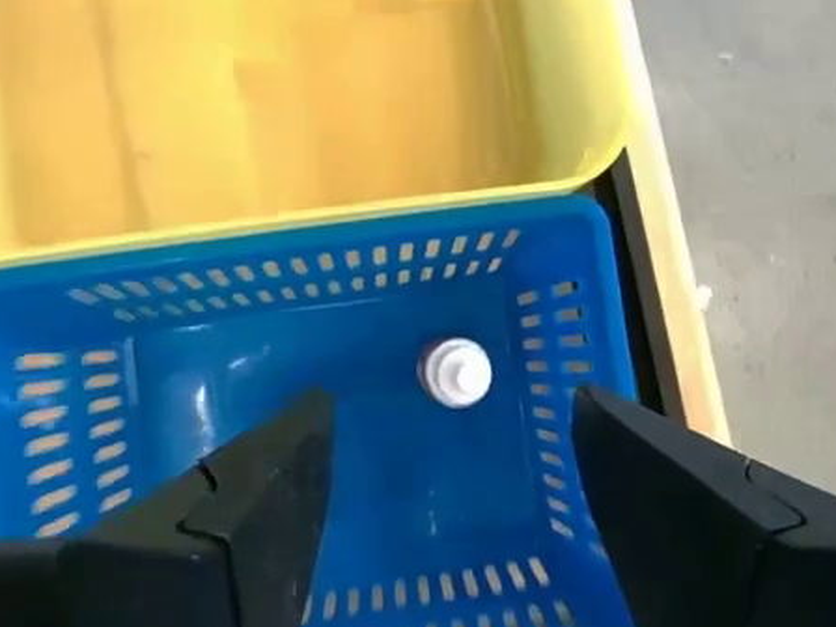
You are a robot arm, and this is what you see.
Aligning the TCP with the blue slotted plastic tray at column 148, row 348 requires a shift to the left.
Measured at the fingertips, my distance to the small white vial is 48 mm.
Counting only the direction the gripper points, the blue slotted plastic tray is ahead of the jaw tips by 80 mm.
